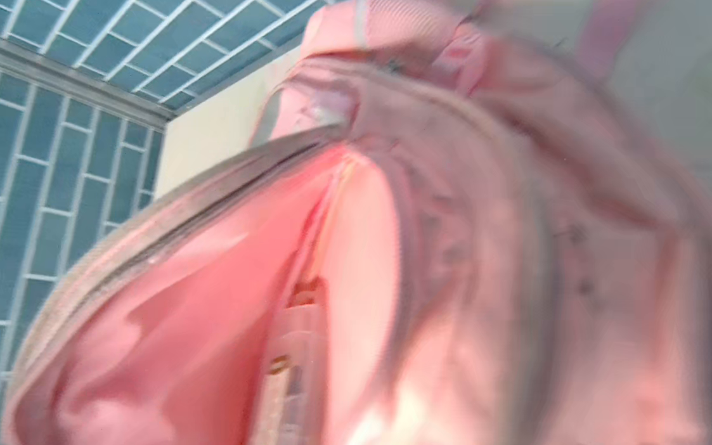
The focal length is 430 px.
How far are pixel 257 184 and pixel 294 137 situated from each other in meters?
0.023

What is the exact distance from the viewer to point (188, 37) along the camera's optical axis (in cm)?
57.8

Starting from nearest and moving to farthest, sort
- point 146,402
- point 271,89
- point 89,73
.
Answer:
point 146,402 → point 271,89 → point 89,73

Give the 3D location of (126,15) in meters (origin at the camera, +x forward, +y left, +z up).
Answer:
(0.553, 0.282, 0.239)

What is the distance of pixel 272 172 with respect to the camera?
15.8cm

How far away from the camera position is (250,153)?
0.510 ft

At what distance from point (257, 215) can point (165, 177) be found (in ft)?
1.846

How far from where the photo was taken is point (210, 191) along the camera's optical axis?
148mm

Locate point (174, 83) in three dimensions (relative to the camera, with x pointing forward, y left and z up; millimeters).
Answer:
(695, 282, 203)

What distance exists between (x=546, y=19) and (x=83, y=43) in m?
0.620

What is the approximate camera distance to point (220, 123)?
1.916 ft

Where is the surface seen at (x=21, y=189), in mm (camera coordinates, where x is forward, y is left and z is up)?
(640, 474, 43)

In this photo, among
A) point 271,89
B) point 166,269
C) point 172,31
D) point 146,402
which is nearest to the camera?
point 166,269

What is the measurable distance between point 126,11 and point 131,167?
272mm

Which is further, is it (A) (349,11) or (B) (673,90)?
(A) (349,11)

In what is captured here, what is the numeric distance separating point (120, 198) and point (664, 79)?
0.751m

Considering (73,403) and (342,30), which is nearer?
(73,403)

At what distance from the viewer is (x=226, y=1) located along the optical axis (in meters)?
0.500

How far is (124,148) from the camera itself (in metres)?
0.740

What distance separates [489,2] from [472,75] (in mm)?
108

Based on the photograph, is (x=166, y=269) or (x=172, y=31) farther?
(x=172, y=31)

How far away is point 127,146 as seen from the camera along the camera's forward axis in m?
0.744

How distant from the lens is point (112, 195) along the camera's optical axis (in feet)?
2.373
